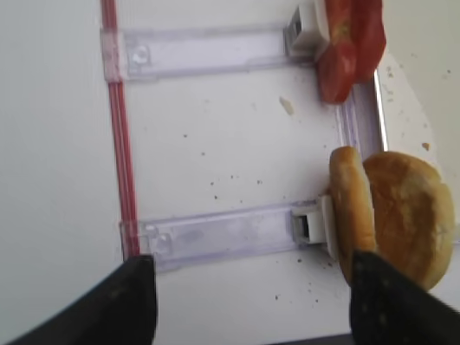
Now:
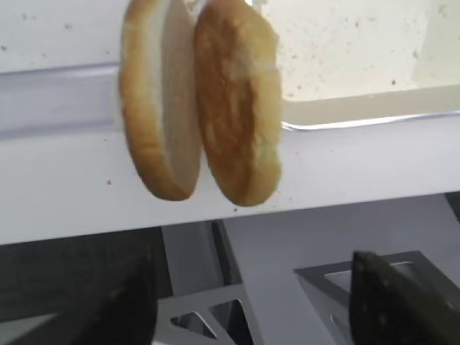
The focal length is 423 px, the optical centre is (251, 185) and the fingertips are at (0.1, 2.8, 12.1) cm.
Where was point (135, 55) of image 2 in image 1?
[354, 178]
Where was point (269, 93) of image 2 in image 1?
[444, 196]
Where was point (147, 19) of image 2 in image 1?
[353, 160]
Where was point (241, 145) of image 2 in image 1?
[416, 240]
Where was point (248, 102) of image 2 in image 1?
[425, 206]
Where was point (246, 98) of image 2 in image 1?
[421, 205]
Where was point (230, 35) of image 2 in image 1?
[402, 169]
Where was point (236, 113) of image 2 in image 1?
[409, 219]
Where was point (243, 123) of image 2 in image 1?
[418, 223]
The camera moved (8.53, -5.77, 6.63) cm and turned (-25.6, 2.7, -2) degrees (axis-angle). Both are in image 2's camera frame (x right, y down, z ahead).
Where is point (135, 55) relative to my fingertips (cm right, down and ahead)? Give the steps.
Match in image 1: (354, 178)
Lens distortion: small
Without the rotation = (354, 178) rotated by (25.6, -2.7, 2) degrees = (347, -21)
Shift in x = 347 - 135 = 212 px
Pixels from centre = 347 - 251 = 96 px
Depth = (focal length * move right - pixels from centre * move ahead) / shift = (423 * 8.53 - 96 * 6.63) / 212 = (3608.19 - 636.48) / 212 = 2971.71 / 212 = 14.0 cm
Right of the camera = (x - centre x) * depth / focal length = (135 - 251) * 14.0 / 423 = -3.8 cm
Down from the camera = (y - centre y) * depth / focal length = (55 - 185) * 14.0 / 423 = -4.3 cm
From the fingertips = (right, down, depth) - fingertips = (-3.8, -4.3, 14.0) - (0.1, 2.8, 12.1) = (-3.9, -7.1, 1.9) cm
Is that point where the fingertips would close? no
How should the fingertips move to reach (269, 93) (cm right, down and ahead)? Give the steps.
Match in image 1: (444, 196)
Lens distortion: small
Without the rotation = (444, 196) rotated by (25.6, -2.7, 2) degrees = (439, 5)
Shift in x = 439 - 269 = 170 px
Pixels from centre = 439 - 251 = 188 px
Depth = (focal length * move right - pixels from centre * move ahead) / shift = (423 * 8.53 - 188 * 6.63) / 170 = (3608.19 - 1246.44) / 170 = 2361.75 / 170 = 13.9 cm
Right of the camera = (x - centre x) * depth / focal length = (269 - 251) * 13.9 / 423 = 0.6 cm
Down from the camera = (y - centre y) * depth / focal length = (93 - 185) * 13.9 / 423 = -3.0 cm
From the fingertips = (right, down, depth) - fingertips = (0.6, -3.0, 13.9) - (0.1, 2.8, 12.1) = (0.5, -5.8, 1.8) cm
Is that point where the fingertips would close? no
